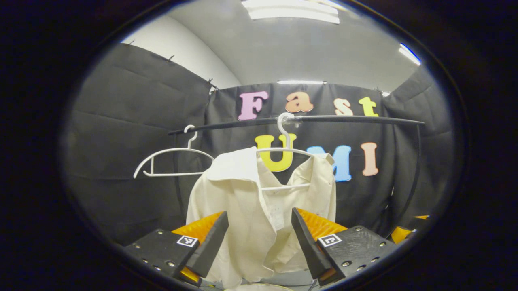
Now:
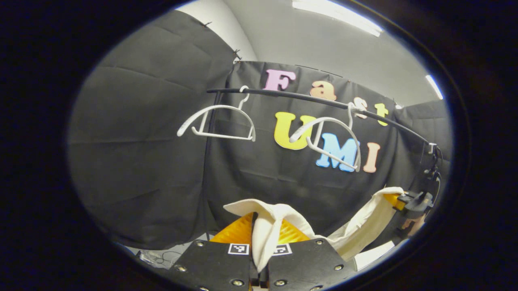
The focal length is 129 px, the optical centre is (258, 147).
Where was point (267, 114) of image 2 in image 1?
[247, 141]
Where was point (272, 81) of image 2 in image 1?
[247, 105]
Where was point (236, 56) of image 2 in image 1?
[211, 86]
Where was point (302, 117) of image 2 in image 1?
[280, 137]
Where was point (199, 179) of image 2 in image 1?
hidden
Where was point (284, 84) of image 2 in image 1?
[258, 106]
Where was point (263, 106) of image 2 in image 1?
[242, 132]
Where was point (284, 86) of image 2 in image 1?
[258, 108]
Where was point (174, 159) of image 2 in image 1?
[171, 193]
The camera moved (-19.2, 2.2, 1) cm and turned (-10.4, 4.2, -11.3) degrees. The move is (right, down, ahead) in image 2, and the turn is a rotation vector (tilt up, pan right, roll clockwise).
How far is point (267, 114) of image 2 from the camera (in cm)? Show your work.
Same point in image 1: (247, 141)
Lens distortion: too large to triangulate
Depth by eye ≈ 94.0 cm
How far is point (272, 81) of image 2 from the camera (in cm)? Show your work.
Same point in image 1: (247, 105)
Lens distortion: too large to triangulate
Depth by eye ≈ 97.3 cm
